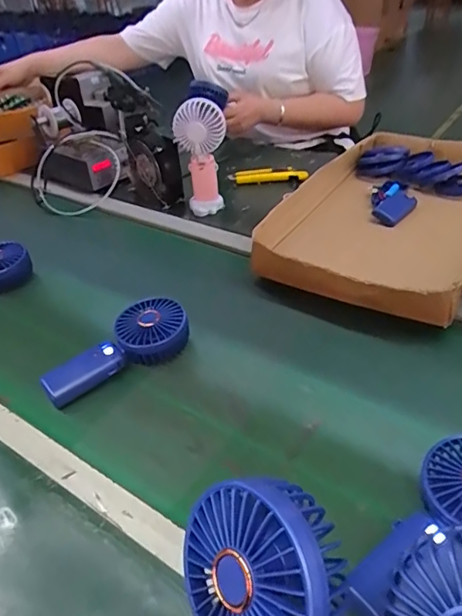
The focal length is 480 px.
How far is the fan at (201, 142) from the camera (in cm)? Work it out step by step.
Edge pixels: (198, 97), (198, 217)
Physical span across the view ≈ 21.5 cm
Apparent span = 217 − 97 = 120 px
Distance = focal length × physical span ÷ apparent span = 480 × 21.5 ÷ 120 = 86.0 cm
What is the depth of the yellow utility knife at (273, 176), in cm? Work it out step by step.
Edge pixels: (227, 178), (309, 174)
Physical span across the view ≈ 16.5 cm
Apparent span = √((309 − 227)² + (178 − 174)²) = 82 px
Distance = focal length × physical span ÷ apparent span = 480 × 16.5 ÷ 82 = 96.6 cm
